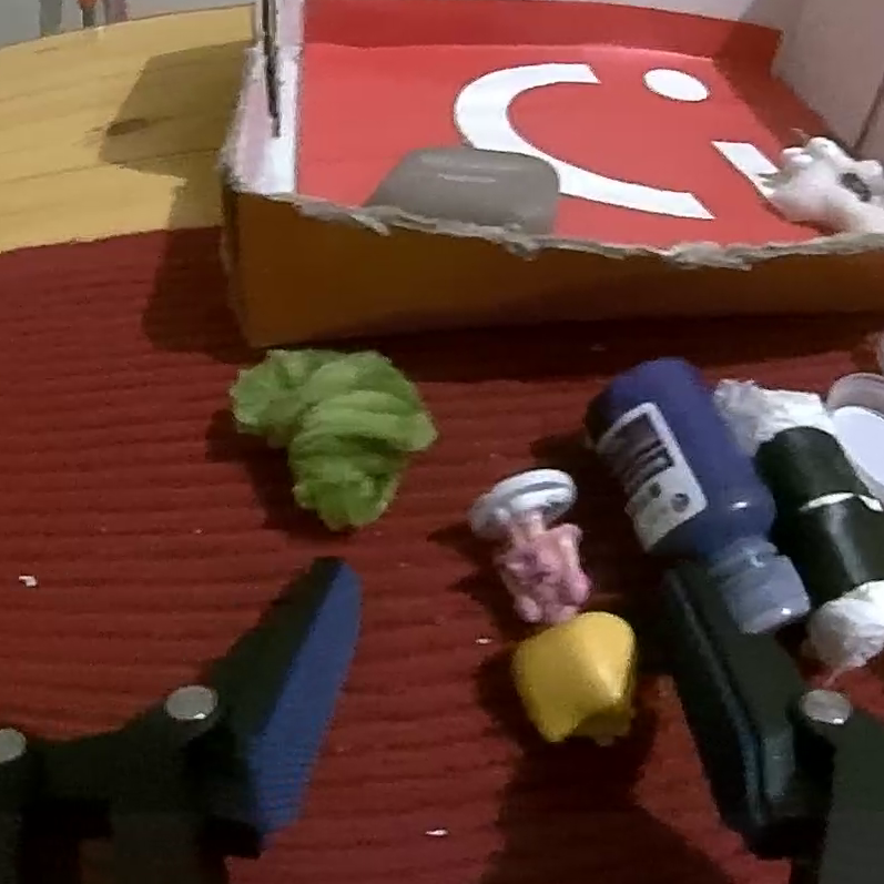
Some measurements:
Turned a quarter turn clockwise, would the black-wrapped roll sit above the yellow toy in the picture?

no

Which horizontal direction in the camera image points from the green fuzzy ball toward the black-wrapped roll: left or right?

right

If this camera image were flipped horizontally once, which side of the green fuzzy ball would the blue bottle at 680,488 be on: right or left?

left

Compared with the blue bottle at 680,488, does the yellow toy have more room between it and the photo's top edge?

yes

